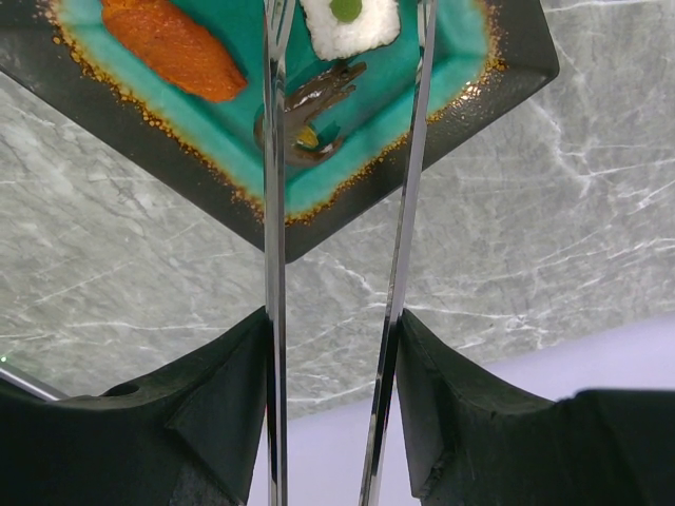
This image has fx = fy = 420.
**Relative to the camera, is the surface at <623, 329> farther off than the sushi roll at <348, 21>? True or false?**
True.

**Next: depth of the surface at <72, 361> minus depth of the surface at <94, 259>. In centimeters, please.**
7.7 cm.

**Work out whether the surface at <648, 79> or the surface at <114, 328> is the more distant one.**
The surface at <114, 328>.

